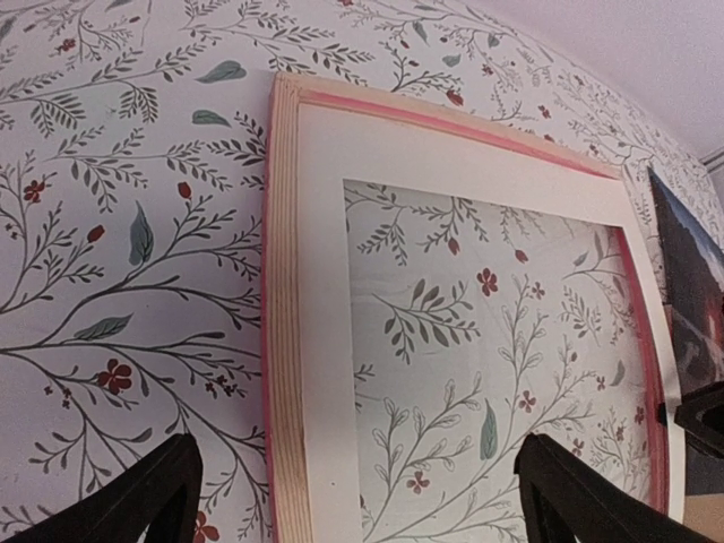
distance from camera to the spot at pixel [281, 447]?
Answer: 0.148 meters
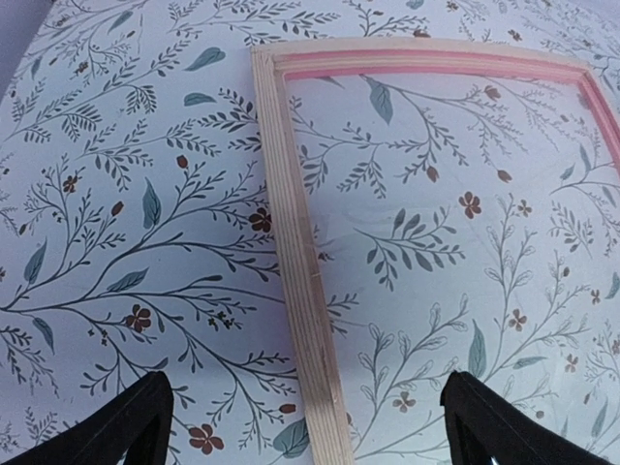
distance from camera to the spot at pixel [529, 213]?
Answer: 0.191 meters
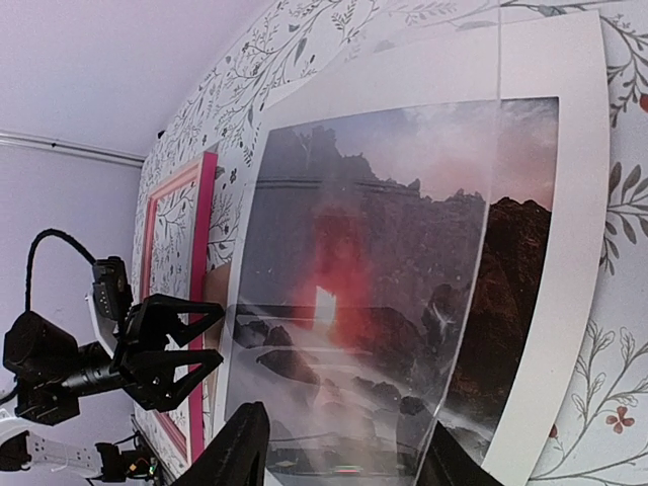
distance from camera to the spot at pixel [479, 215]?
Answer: 0.158 meters
